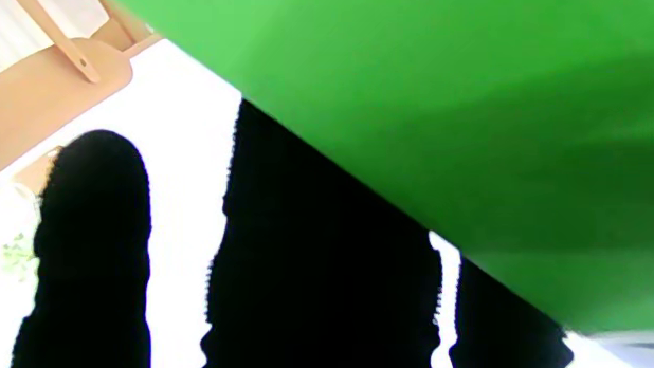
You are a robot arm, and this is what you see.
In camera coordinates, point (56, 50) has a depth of 42.8 cm.
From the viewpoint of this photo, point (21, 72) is 42.3 cm away.
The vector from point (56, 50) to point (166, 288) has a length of 18.9 cm.
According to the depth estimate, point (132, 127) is 43.5 cm from the camera.
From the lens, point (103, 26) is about 43.6 cm away.
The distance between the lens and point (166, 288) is 42.5 cm.
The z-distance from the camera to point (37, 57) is 42.6 cm.
